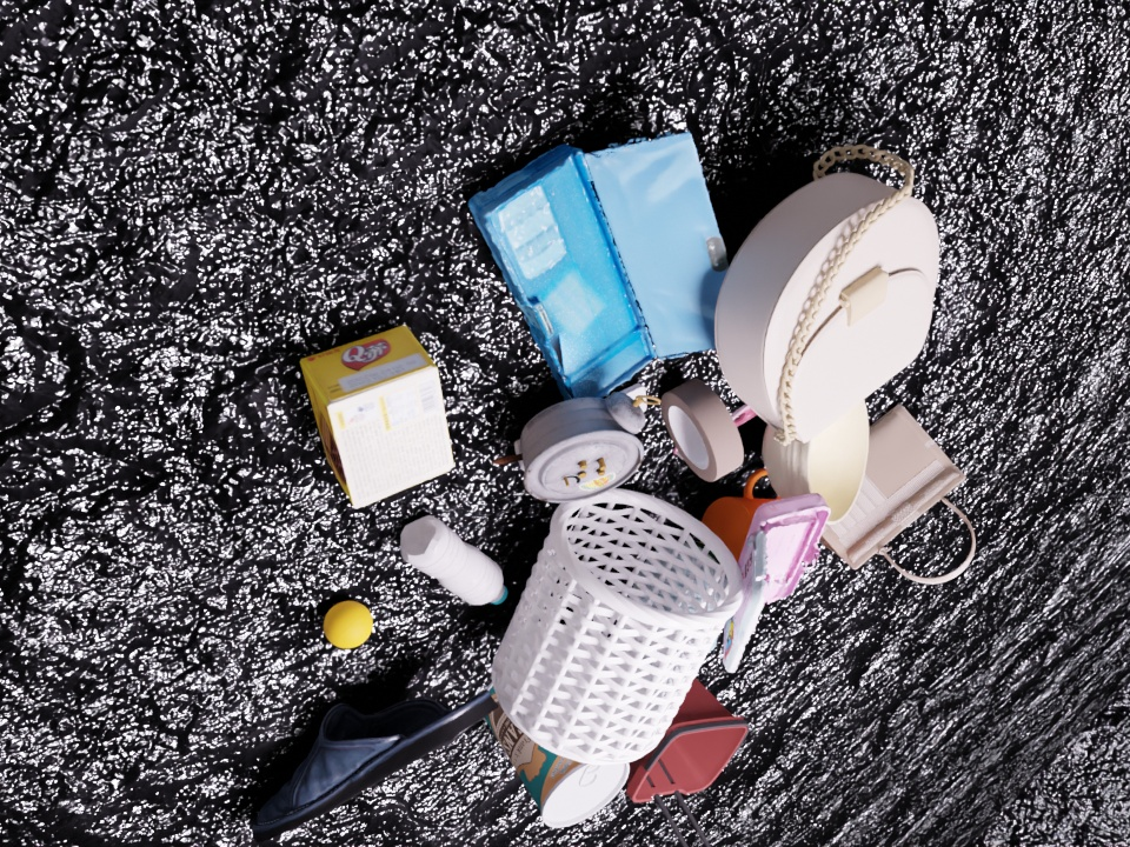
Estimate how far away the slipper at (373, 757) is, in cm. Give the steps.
Opposite edges: (252, 829), (489, 691)
Real size across the line of sight ≈ 25.8 cm
Apparent size = sqrt((489 - 252)^2 + (829 - 691)^2) = 274 px
Focal length ≈ 1080 px
Depth = focal length * real size / apparent size = 1080 * 25.8 / 274 = 101.7 cm
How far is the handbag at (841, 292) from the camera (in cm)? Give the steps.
Opposite edges: (913, 175), (723, 376)
Real size across the line of sight ≈ 23.5 cm
Apparent size = sqrt((913 - 723)^2 + (376 - 175)^2) = 277 px
Depth = focal length * real size / apparent size = 1080 * 23.5 / 277 = 91.6 cm
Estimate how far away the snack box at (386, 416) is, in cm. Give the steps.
Opposite edges: (357, 340), (407, 489)
Real size across the line of sight ≈ 11.7 cm
Apparent size = sqrt((407 - 357)^2 + (489 - 340)^2) = 157 px
Depth = focal length * real size / apparent size = 1080 * 11.7 / 157 = 80.5 cm
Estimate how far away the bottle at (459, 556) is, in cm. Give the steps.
Opposite edges: (403, 527), (505, 599)
Real size across the line of sight ≈ 11.1 cm
Apparent size = sqrt((505 - 403)^2 + (599 - 527)^2) = 125 px
Depth = focal length * real size / apparent size = 1080 * 11.1 / 125 = 95.9 cm
